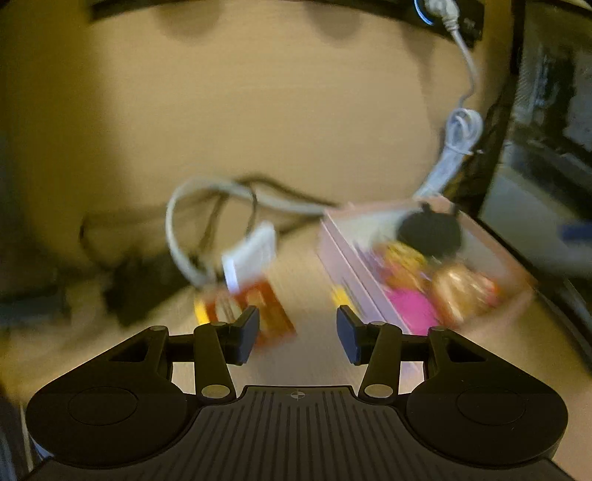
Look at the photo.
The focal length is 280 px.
Question: distance from camera to point (393, 39) in centimetres? No need to be exact.
Answer: 25

Question: Can you tell if point (163, 123) is closer to the camera than the spot at (255, 252)?
Answer: yes

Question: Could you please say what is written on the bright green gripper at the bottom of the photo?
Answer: The gripper at the bottom is actually black, not bright green, and no writing can be made out on it.

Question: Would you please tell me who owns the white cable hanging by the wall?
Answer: I can't tell from the photo.

Question: Please estimate how far point (393, 39) lies from the spot at (255, 252). Measure in centimetres. No need to be exact.
Answer: 30

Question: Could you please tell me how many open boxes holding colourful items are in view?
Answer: There is one open box holding colourful items.

Question: I need to know if point (518, 357) is closer than 43 centimeters to the camera.
Answer: yes

